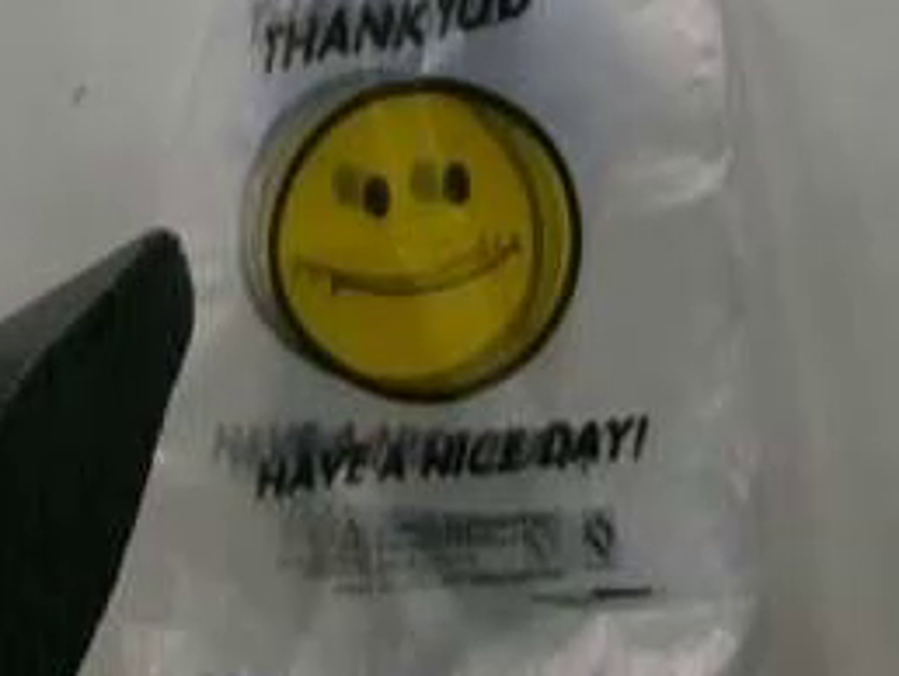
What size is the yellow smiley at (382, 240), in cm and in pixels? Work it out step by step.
Actual span: about 16.7 cm
Endpoints: (249, 240), (576, 240)
Apparent span = 576 - 249 = 327 px
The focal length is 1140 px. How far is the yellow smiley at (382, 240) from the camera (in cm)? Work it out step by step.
Distance = focal length * actual span / apparent span = 1140 * 16.7 / 327 = 58.2 cm
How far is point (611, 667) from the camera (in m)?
0.52
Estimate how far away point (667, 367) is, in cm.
51.5
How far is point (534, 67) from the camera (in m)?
0.53
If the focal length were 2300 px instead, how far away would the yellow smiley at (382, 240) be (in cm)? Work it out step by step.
Distance = focal length * actual span / apparent span = 2300 * 16.7 / 327 = 117.5 cm
